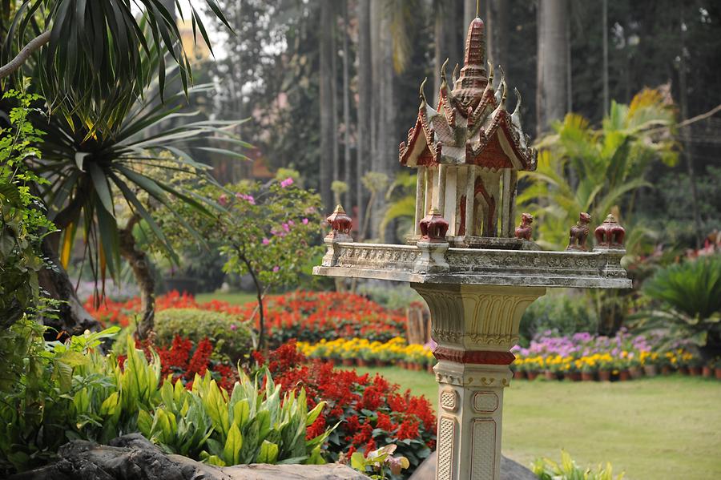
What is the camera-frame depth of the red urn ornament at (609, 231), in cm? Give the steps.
Edges: (609, 213), (609, 249)
Real size across the view ≈ 22.8 cm
Size in the image = 249 − 213 = 36 px
Focal length ≈ 860 px
Depth = focal length × real size ÷ size in the image = 860 × 22.8 ÷ 36 = 544.7 cm
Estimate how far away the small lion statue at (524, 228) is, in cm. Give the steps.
Edges: (526, 212), (523, 239)
Real size across the view ≈ 20.0 cm
Size in the image = √((526 − 523)² + (239 − 212)²) = 27 px
Depth = focal length × real size ÷ size in the image = 860 × 20.0 ÷ 27 = 637.0 cm
